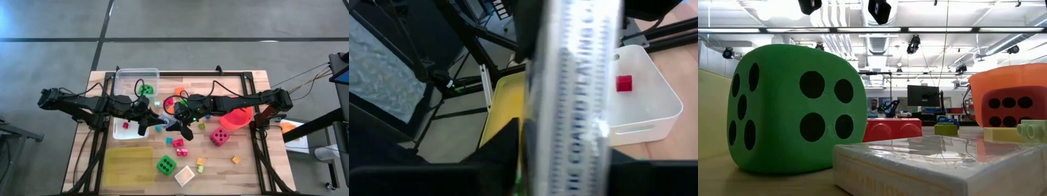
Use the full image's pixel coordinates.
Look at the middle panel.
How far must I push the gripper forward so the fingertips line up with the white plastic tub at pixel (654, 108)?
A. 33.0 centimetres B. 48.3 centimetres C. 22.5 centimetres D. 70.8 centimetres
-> C
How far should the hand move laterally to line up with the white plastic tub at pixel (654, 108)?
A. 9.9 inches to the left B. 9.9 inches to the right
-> B
